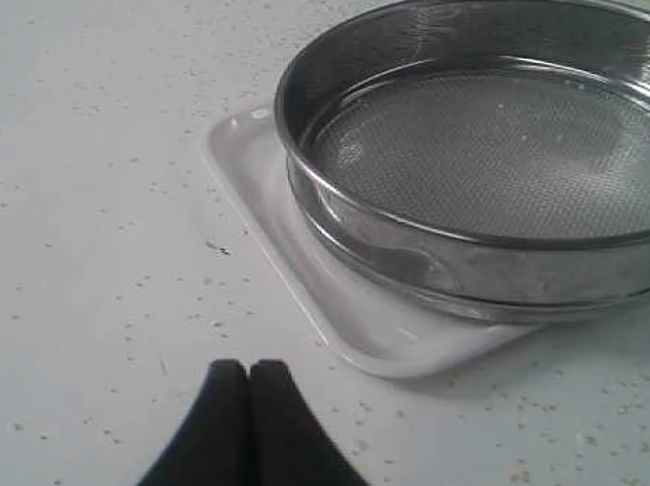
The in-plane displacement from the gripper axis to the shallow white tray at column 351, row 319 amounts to 0.047 metres to the right and 0.067 metres down.
